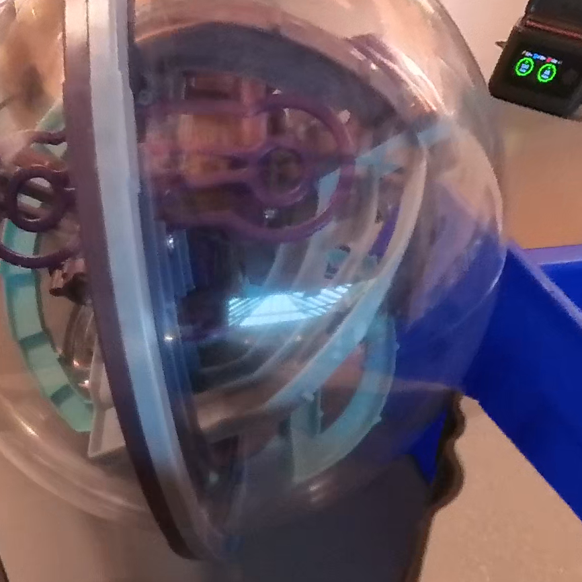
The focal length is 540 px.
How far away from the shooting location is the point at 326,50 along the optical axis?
4.49 inches

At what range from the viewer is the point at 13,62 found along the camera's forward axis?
108 mm

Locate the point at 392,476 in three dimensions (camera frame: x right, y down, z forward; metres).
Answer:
(0.041, 0.078, 0.220)

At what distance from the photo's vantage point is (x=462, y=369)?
0.127 m

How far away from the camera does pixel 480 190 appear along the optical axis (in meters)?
0.126

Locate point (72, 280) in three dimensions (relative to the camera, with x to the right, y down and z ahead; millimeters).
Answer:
(-39, -1, 95)

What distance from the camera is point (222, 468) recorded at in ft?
0.309

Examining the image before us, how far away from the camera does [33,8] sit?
112 mm

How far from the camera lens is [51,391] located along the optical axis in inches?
3.75

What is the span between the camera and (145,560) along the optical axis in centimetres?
16.9

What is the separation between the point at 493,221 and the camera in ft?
0.425
